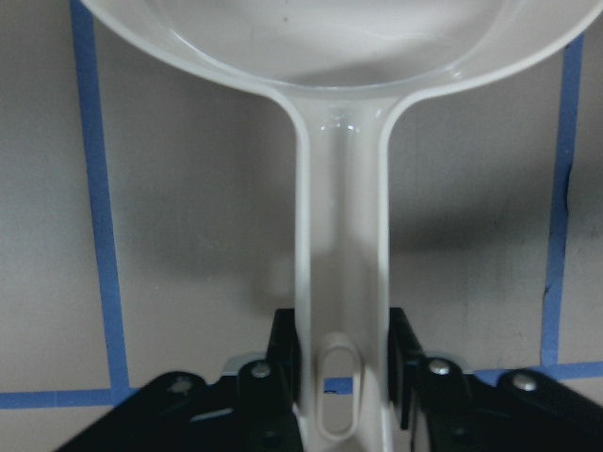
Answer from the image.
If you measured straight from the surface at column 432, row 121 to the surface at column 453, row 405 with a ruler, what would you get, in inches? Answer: 6.4 inches
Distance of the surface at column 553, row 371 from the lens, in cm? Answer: 25.0 centimetres
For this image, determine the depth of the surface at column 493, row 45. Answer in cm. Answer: 20.4 centimetres
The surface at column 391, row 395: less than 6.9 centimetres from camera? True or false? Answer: false
